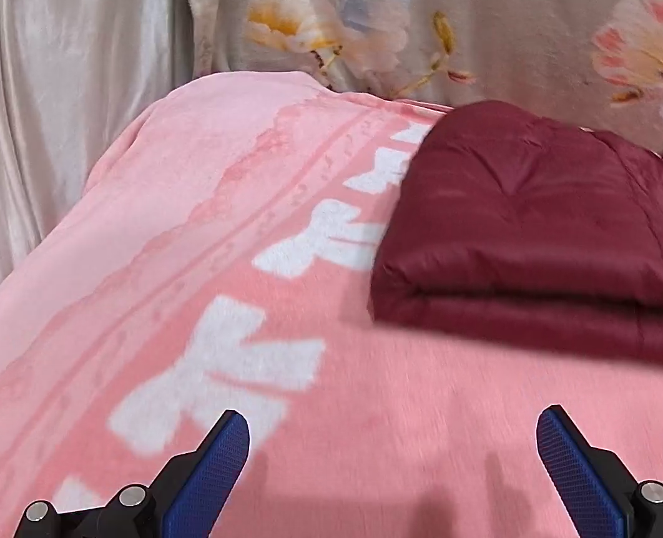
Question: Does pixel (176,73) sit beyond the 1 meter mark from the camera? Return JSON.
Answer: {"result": false}

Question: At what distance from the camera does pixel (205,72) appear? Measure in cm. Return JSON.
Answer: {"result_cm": 58.1}

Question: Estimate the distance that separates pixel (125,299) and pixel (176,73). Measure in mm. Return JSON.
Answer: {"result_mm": 505}

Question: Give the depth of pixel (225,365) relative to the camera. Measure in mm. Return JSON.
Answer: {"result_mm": 197}

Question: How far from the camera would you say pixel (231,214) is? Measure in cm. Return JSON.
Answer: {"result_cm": 36.0}

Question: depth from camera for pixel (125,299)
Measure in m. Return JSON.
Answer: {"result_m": 0.260}

